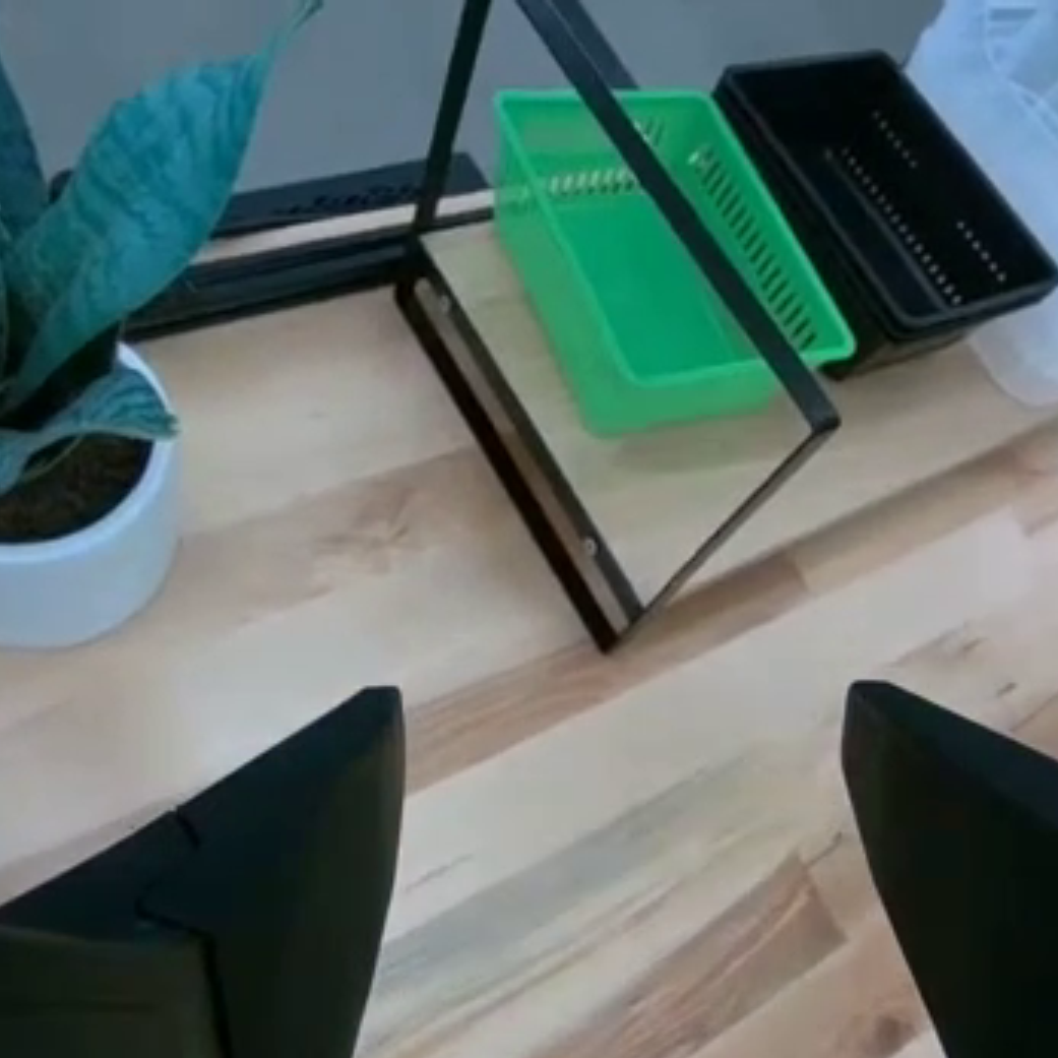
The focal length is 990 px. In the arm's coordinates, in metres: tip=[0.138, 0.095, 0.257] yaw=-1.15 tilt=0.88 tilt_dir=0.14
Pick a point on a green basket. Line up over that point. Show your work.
Green basket: at (663, 364)
Spot straight below the gripper: (310, 963)
Error right in the image: about 0.108 m
Error up in the image: about 0.224 m
Image right, in the arm's axes = (cos(yaw), sin(yaw)) = (cos(-1.15), sin(-1.15)) = (0.408, -0.913)
Image up, in the arm's axes = (-sin(yaw), cos(yaw)) = (0.913, 0.408)
Move = error right * image right + error up * image up = 0.108 * (0.408, -0.913) + 0.224 * (0.913, 0.408) = (0.249, -0.007) m
Target = tip + move = (0.138, 0.095) + (0.249, -0.007) = (0.387, 0.088) m
Length of the move = sqrt(0.249^2 + (-0.007)^2) = 0.249 m
Lined up to begin with (within 0.02 m)? 0.249 >= 0.02, so no
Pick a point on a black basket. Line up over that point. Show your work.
Black basket: at (928, 254)
Spot straight below the gripper: (310, 963)
Error right in the image: about 0.253 m
Error up in the image: about 0.323 m
Image right, in the arm's axes = (cos(yaw), sin(yaw)) = (cos(-1.15), sin(-1.15)) = (0.408, -0.913)
Image up, in the arm's axes = (-sin(yaw), cos(yaw)) = (0.913, 0.408)
Move = error right * image right + error up * image up = 0.253 * (0.408, -0.913) + 0.323 * (0.913, 0.408) = (0.398, -0.099) m
Target = tip + move = (0.138, 0.095) + (0.398, -0.099) = (0.536, -0.004) m
Length of the move = sqrt(0.398^2 + (-0.099)^2) = 0.410 m
Lined up to begin with (within 0.02 m)? 0.410 >= 0.02, so no
